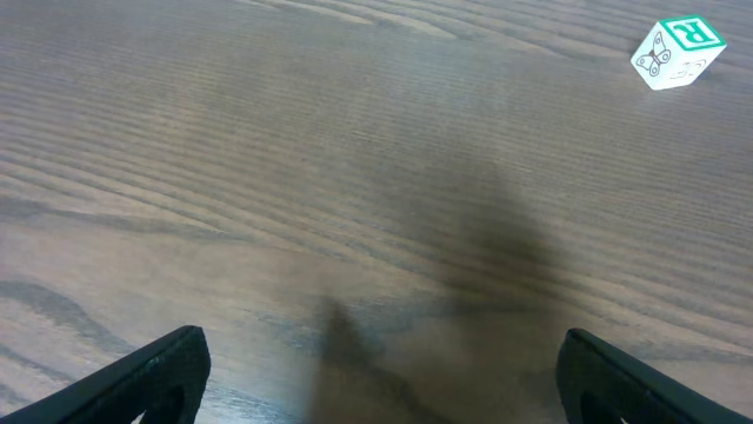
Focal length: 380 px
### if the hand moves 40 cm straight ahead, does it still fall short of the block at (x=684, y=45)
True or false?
False

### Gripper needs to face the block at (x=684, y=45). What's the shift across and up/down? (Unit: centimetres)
Right 17.9 cm, up 6.3 cm

